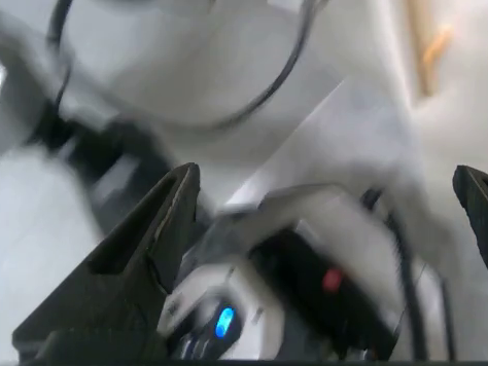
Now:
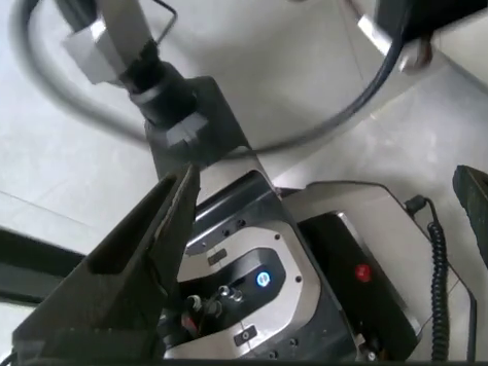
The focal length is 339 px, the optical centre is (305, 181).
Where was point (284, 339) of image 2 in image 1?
out of view
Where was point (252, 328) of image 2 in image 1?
out of view
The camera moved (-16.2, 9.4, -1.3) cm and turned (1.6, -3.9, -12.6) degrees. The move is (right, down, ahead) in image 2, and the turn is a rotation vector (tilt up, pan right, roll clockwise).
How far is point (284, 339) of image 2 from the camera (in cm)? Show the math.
Match in image 1: out of view, so can't triangulate
Depth ≈ 37.1 cm
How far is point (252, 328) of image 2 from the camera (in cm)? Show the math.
Match in image 1: out of view, so can't triangulate
Depth ≈ 37.7 cm
